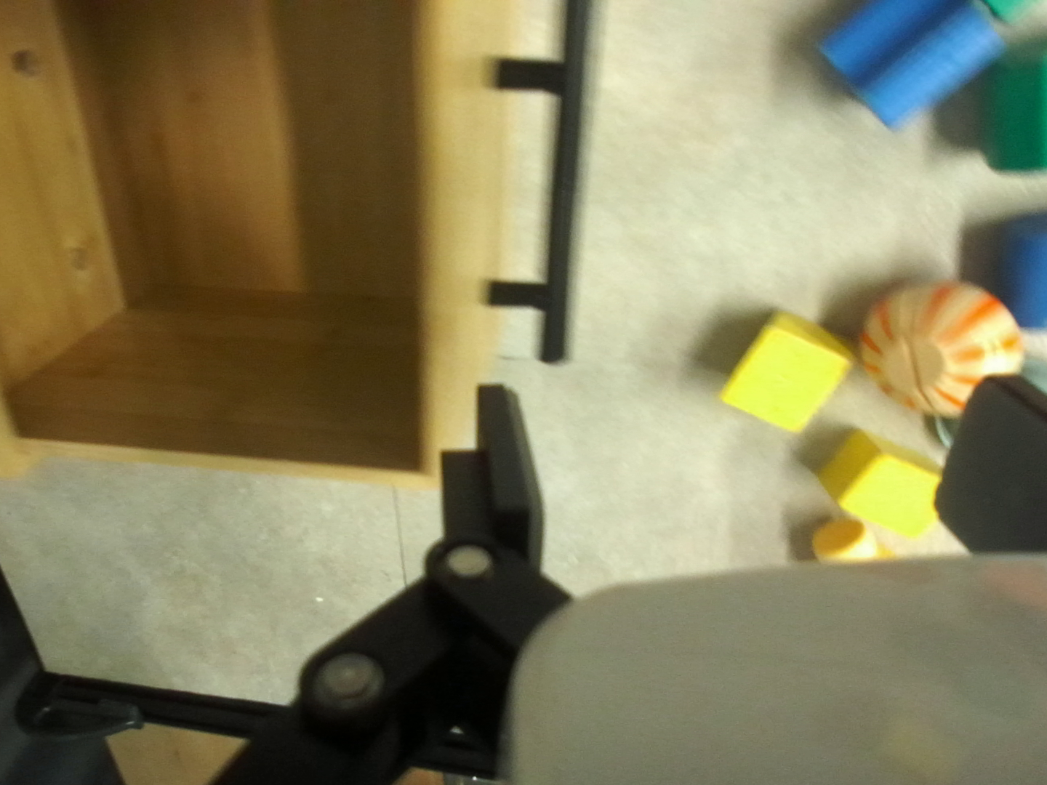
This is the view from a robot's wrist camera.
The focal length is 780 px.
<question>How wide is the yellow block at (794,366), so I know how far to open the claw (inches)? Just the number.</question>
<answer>1.6</answer>
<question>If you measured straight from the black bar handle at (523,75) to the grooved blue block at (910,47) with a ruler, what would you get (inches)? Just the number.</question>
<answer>5.2</answer>
